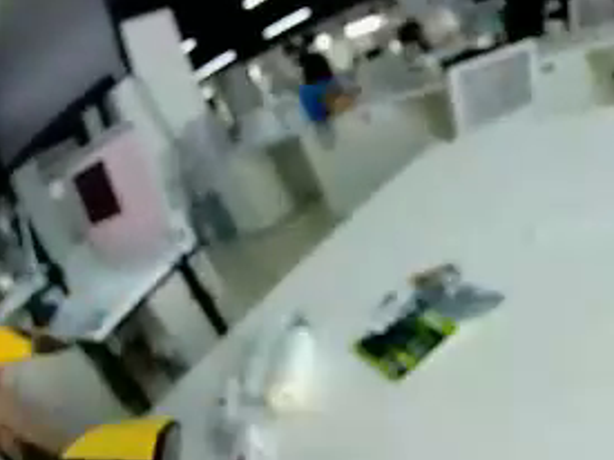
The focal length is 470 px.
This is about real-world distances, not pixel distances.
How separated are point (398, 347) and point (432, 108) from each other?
2654mm

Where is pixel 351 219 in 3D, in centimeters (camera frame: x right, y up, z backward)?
(9.4, 2.1, -99.0)

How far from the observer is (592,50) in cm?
197.2

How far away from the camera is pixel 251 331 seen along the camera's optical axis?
0.727m

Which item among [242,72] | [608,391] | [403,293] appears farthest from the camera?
[242,72]

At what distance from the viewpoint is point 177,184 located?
14.498ft

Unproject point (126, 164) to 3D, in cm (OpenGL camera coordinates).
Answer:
(-34.1, 11.5, -83.1)

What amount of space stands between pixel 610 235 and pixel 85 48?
79.3cm

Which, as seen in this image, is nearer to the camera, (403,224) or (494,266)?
(494,266)

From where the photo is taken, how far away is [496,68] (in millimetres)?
1725

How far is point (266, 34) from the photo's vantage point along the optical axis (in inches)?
205.11

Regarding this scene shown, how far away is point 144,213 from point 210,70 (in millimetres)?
4892

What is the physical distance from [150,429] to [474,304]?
18.03 inches

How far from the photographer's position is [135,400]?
1.819 meters

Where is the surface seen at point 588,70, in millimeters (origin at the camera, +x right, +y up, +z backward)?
(1399, 834, -2011)

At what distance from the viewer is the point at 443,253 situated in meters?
0.659

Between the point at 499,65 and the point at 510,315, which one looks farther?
the point at 499,65

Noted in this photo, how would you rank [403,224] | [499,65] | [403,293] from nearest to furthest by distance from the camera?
[403,293] < [403,224] < [499,65]

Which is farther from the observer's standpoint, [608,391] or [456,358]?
[456,358]

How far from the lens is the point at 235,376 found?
2.026 feet

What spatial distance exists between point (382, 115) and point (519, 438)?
106.51 inches

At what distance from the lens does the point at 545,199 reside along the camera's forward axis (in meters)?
0.654

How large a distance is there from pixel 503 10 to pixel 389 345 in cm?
450.9
